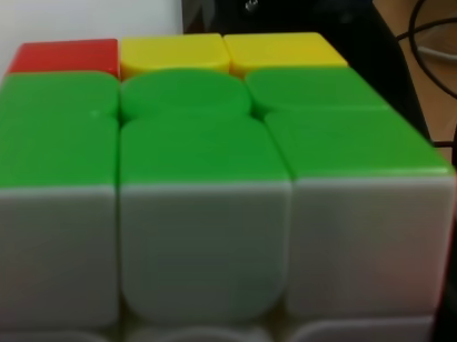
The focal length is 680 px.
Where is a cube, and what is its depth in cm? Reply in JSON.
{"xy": [374, 201], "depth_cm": 7.3}
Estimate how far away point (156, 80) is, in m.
0.100
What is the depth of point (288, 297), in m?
0.078
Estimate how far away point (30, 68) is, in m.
0.106
